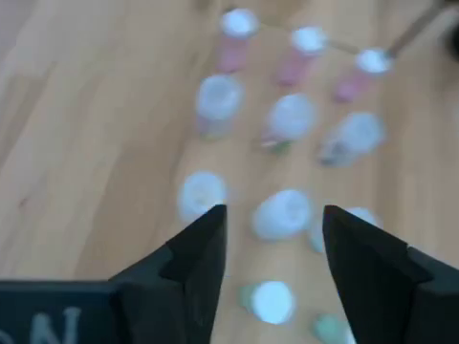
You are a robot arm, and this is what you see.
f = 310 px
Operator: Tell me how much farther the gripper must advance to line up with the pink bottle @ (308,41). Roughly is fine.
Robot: 21 cm
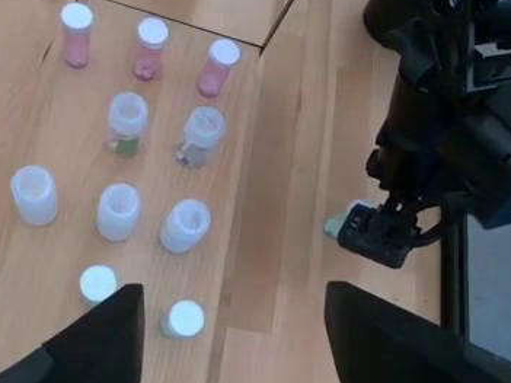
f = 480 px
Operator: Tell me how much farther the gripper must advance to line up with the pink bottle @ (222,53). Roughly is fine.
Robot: 36 cm
